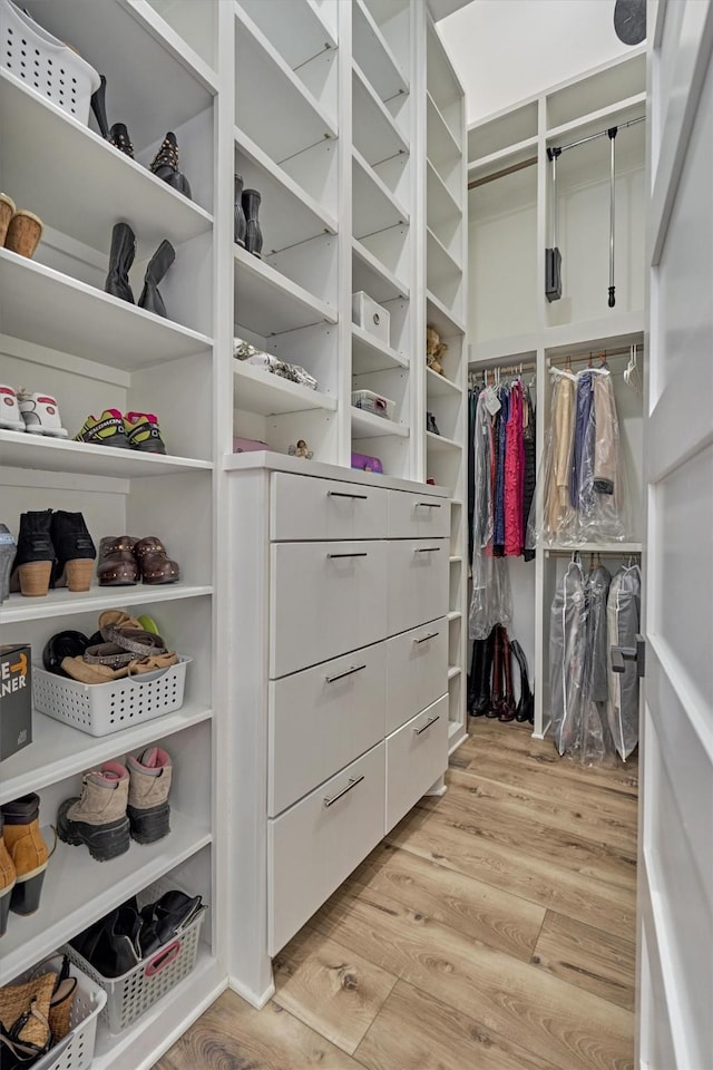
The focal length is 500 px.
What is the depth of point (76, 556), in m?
1.045
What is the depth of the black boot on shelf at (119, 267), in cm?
106.5
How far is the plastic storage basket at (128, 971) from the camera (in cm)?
98.6
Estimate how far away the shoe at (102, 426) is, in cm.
102.8
